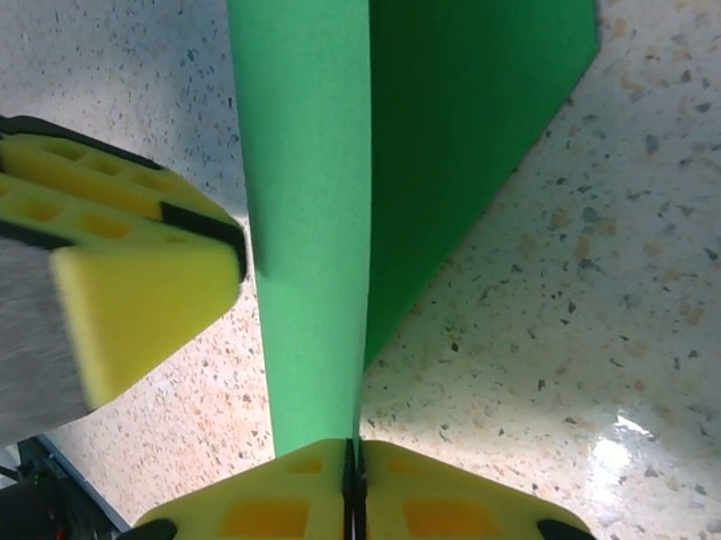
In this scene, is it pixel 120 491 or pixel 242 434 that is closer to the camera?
pixel 242 434

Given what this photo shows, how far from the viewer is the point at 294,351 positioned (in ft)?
0.523

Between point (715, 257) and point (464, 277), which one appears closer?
point (715, 257)

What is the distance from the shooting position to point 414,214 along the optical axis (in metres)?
0.121

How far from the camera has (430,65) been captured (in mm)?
108

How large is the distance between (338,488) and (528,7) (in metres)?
0.088

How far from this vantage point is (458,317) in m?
0.124

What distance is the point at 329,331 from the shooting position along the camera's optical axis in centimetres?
14.8

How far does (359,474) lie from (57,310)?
2.40 inches

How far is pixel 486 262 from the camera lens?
117 millimetres

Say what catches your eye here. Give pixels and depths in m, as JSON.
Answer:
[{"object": "paper", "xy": [303, 148], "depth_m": 0.139}]

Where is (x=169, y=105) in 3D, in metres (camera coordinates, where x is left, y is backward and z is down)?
(0.074, -0.200, -0.064)

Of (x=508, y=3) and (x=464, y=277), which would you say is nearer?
(x=508, y=3)

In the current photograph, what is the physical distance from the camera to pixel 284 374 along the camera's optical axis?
16.6 centimetres

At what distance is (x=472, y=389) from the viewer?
0.125 m

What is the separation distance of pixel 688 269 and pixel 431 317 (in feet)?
0.185

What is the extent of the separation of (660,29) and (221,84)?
0.132 m

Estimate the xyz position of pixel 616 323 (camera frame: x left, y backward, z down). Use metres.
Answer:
(-0.049, -0.099, 0.010)
